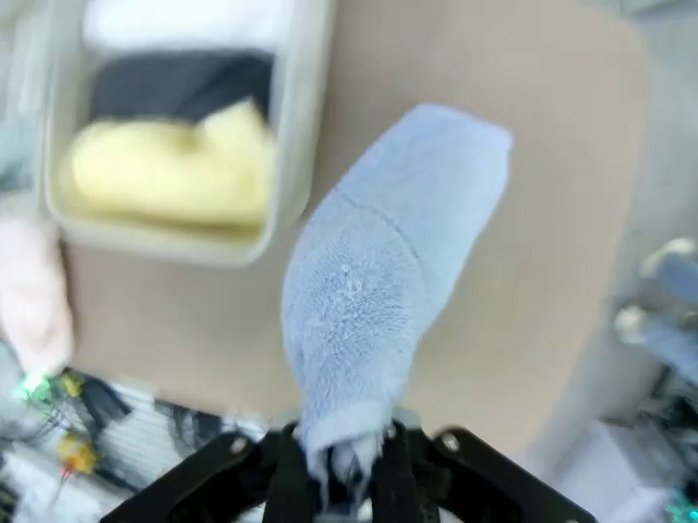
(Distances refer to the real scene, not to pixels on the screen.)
The direct distance between pixel column 672, row 123 and pixel column 609, row 390 works out to 49 in.
Looking at pixel column 609, row 390 and pixel column 494, row 337, what sits nearer the lens is pixel column 494, row 337.
Looking at pixel column 461, row 80 and pixel column 115, row 92, the camera sits closer to pixel column 115, row 92.
Along the optical axis, pixel column 672, row 123 lies beyond pixel column 76, row 130 by 33 in.
